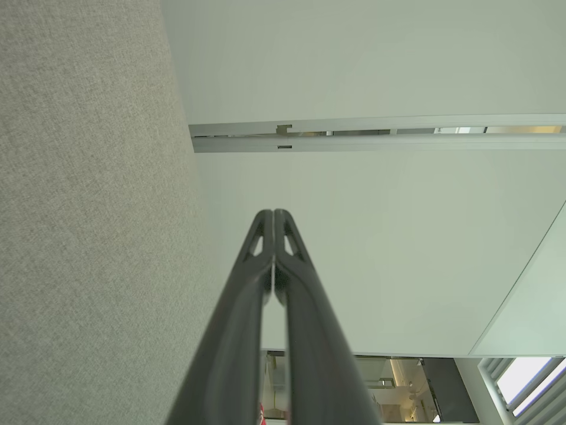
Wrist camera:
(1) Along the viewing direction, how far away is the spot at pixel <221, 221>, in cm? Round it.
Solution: 82 cm from the camera.
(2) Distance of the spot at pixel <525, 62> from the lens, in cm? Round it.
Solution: Somewhere near 58 cm.
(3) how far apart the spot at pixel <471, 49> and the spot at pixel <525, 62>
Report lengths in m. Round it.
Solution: It's about 0.12 m.
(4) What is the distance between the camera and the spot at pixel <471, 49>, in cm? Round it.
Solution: Estimated at 57 cm.
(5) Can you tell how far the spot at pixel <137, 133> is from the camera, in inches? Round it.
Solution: Roughly 10 in.
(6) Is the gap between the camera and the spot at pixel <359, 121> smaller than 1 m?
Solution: Yes
